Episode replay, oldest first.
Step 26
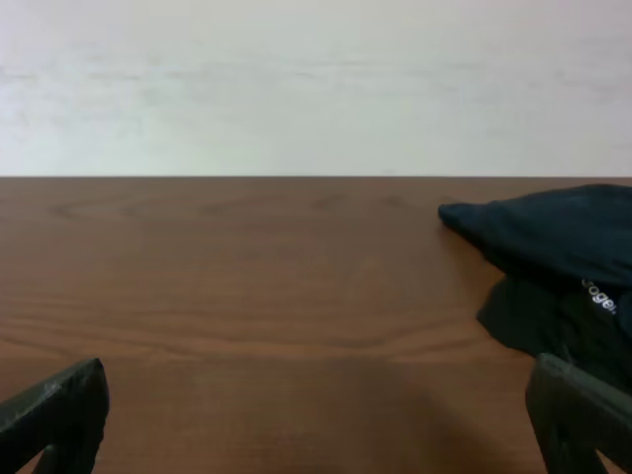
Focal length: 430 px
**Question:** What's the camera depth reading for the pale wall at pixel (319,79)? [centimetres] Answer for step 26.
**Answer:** about 54.9 centimetres

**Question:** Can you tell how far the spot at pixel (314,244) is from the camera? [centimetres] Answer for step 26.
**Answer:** about 46.3 centimetres

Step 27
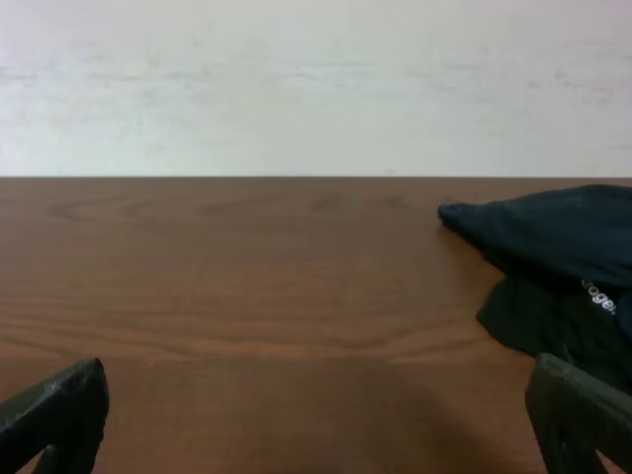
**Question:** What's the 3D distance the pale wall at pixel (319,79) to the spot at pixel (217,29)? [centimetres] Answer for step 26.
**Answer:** about 13.8 centimetres

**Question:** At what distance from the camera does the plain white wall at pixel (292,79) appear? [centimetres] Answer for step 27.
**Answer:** about 55.0 centimetres

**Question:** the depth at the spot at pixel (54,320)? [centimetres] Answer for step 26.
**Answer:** about 35.9 centimetres

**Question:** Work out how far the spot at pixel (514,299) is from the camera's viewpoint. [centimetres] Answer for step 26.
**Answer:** about 36.3 centimetres

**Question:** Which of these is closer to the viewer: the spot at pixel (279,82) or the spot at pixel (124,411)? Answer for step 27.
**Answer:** the spot at pixel (124,411)

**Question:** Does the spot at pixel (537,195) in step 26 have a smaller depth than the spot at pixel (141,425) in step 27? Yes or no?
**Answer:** no

